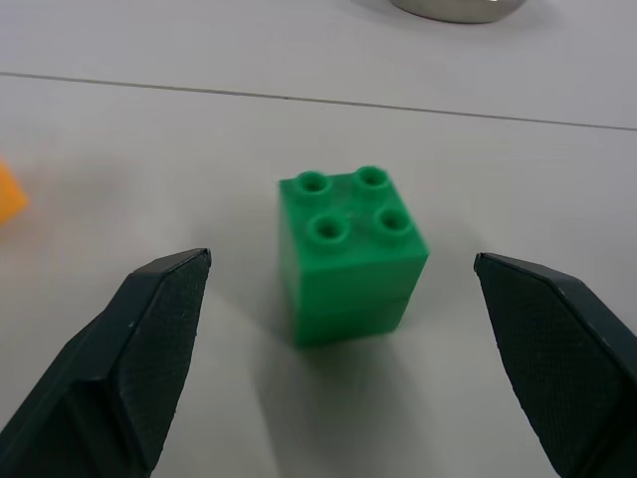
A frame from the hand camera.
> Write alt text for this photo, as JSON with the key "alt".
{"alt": "A green toy block with four studs on a white surface, between two black gripper fingers"}
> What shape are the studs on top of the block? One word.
Round
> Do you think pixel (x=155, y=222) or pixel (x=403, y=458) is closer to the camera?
That's pixel (x=403, y=458).
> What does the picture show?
A robot gripper's two black fingers are open on either side of a green toy block on a white surface, with part of an orange object at the left edge and part of a metallic object at the top.
